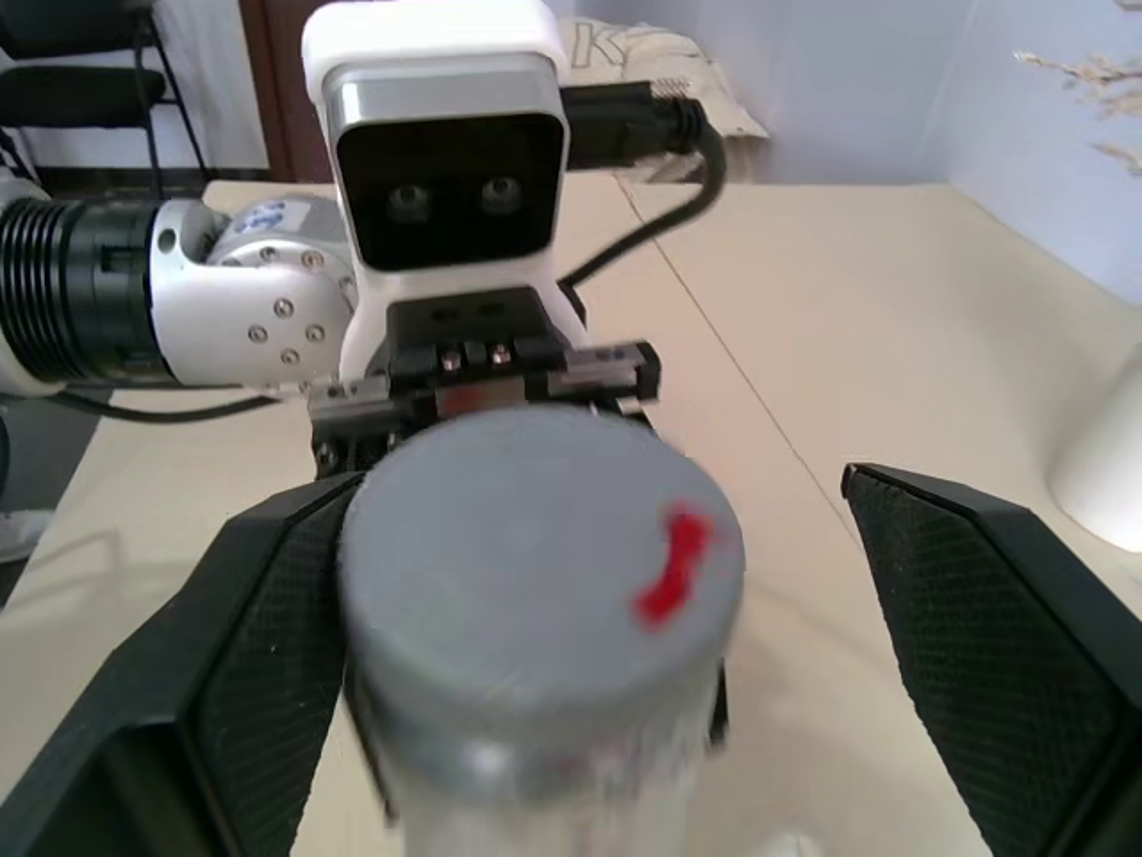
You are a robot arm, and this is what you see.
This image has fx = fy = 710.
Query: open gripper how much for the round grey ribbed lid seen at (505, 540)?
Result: The estimated width of the round grey ribbed lid seen at (505, 540) is 4.5 centimetres.
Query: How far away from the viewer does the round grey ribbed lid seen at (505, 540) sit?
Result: From the lens, the round grey ribbed lid seen at (505, 540) is about 8.2 centimetres away.
